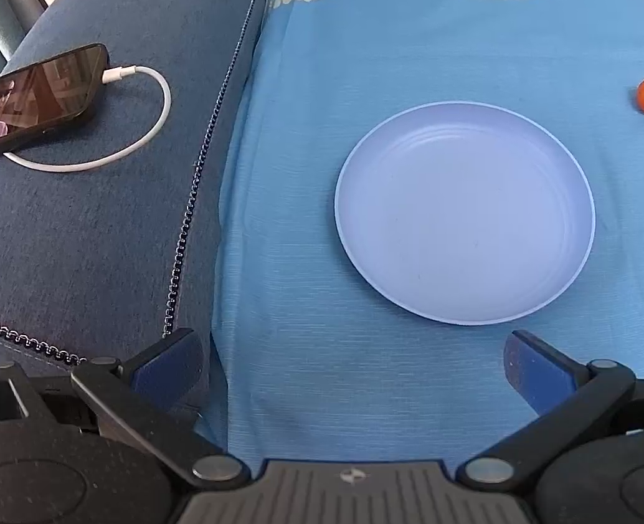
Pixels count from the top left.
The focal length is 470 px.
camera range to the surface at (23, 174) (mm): 243
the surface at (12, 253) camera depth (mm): 225
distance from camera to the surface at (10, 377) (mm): 85
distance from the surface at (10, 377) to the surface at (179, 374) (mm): 53
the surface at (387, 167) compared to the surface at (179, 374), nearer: surface at (179, 374)
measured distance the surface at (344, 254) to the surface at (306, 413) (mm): 123
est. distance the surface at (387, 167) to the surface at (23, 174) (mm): 278
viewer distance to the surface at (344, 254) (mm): 354
